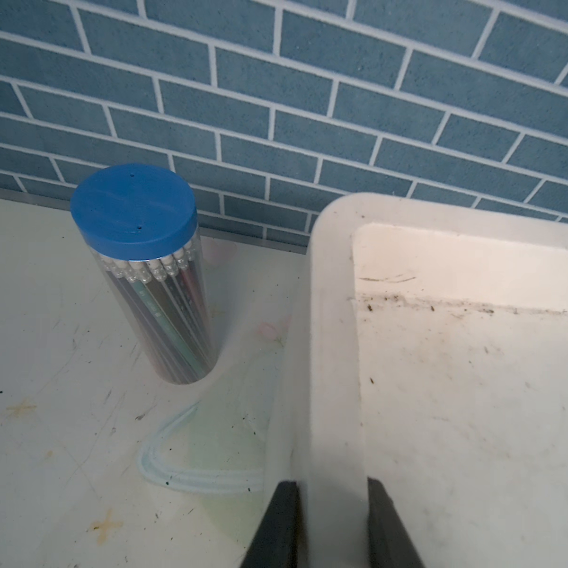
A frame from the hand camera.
Prompt: Which way and how far, on each of its three axes, should the hand travel to reach the blue-lidded pencil tube at 132,204? Round it. Reply in plain English.
Response: You'd move 12 cm left, 5 cm up and 14 cm forward.

